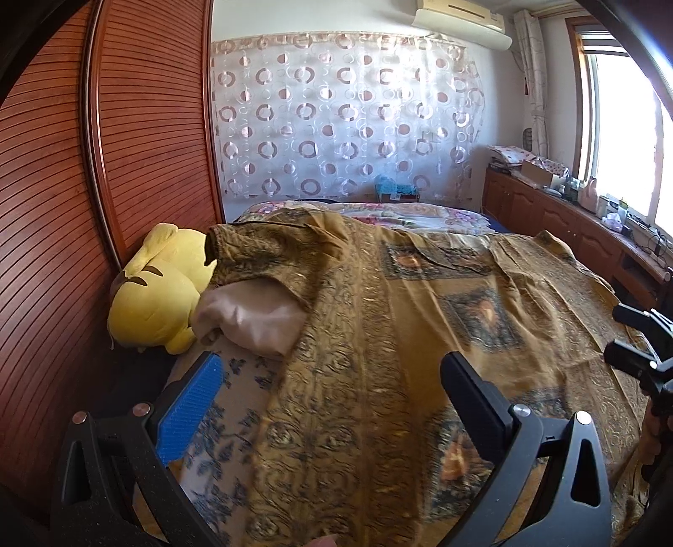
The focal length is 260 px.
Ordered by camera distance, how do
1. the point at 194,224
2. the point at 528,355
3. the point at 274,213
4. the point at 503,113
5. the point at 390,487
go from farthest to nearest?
1. the point at 503,113
2. the point at 194,224
3. the point at 274,213
4. the point at 528,355
5. the point at 390,487

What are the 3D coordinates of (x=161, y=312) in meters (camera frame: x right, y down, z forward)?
(-0.369, 0.064, 0.480)

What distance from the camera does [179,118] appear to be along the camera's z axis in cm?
71.2

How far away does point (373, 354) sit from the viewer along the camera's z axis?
23.3 cm

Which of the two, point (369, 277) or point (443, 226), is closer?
point (369, 277)

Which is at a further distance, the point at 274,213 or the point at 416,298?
the point at 274,213

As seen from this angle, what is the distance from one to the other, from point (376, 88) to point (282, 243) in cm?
193.1

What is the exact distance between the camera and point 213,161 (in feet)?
3.492

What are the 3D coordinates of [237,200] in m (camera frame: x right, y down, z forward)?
(-0.786, -0.695, 2.033)

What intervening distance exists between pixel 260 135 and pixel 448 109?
1.508 metres

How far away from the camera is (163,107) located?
0.596 m

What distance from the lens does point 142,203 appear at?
603mm

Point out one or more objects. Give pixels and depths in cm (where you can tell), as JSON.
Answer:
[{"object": "wooden wardrobe doors", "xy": [84, 210]}, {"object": "yellow plush toy", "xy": [160, 290], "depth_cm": 49.5}, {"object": "large golden-brown patterned garment", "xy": [404, 320], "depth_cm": 26.6}, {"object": "floral bedsheet", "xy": [219, 421], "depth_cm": 17.5}, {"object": "patterned curtain", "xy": [345, 126], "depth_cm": 171.0}, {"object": "beige pillow", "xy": [248, 320], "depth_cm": 21.9}]

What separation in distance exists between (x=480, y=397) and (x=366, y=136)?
6.769 feet

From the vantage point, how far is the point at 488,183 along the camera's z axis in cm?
186.9

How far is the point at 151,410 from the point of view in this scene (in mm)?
61

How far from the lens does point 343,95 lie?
157.4 centimetres

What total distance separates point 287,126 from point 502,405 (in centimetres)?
208.8
